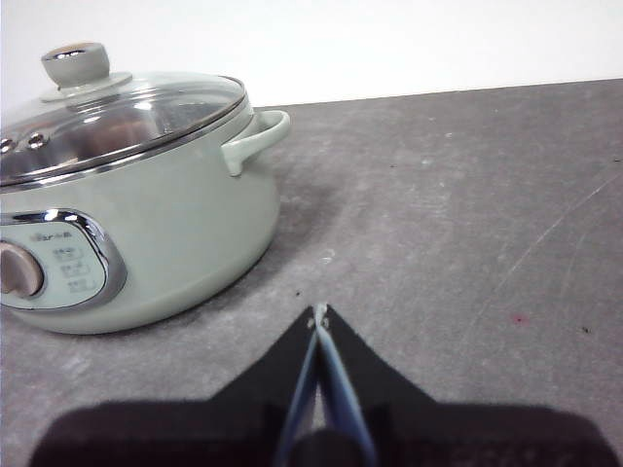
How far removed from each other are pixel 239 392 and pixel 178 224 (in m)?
0.23

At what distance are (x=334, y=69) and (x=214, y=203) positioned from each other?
1.785ft

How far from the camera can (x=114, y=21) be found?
0.85 meters

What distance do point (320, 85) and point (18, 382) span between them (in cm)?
65.2

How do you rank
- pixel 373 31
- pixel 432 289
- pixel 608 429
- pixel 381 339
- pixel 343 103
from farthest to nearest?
pixel 343 103 > pixel 373 31 > pixel 432 289 > pixel 381 339 > pixel 608 429

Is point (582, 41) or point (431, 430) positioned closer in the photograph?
point (431, 430)

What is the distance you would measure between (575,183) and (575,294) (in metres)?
0.16

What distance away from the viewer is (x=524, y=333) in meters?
0.28

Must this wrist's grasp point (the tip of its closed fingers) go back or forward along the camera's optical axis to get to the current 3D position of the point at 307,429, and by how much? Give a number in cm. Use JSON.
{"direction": "back", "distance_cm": 3.0}

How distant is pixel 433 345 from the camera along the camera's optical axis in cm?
28.0

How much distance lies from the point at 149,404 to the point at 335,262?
32.1 centimetres

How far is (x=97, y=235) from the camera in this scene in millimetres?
275

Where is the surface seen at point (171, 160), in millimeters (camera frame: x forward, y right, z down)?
(284, -95, -47)

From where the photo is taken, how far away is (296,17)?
29.40 inches

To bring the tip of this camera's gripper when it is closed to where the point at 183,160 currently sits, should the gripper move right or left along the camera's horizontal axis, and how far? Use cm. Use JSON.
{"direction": "left", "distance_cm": 8.9}

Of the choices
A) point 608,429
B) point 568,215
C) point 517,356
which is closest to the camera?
point 608,429

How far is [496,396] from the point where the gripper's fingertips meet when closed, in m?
0.16

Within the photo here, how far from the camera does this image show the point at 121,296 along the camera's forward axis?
0.979 feet

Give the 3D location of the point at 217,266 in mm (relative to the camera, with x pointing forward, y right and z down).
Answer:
(327, -76, 25)

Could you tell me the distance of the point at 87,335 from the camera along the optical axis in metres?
0.35

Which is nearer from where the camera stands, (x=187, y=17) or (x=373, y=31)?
(x=373, y=31)

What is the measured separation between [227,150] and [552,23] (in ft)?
1.89

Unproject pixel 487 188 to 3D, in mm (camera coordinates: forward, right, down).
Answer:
(439, 167, -44)

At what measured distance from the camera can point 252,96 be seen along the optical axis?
2.803 feet

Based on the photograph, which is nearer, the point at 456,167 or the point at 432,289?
the point at 432,289

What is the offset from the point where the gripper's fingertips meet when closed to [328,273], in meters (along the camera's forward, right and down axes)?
(0.230, 0.008, 0.009)

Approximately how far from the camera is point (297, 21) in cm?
75.1
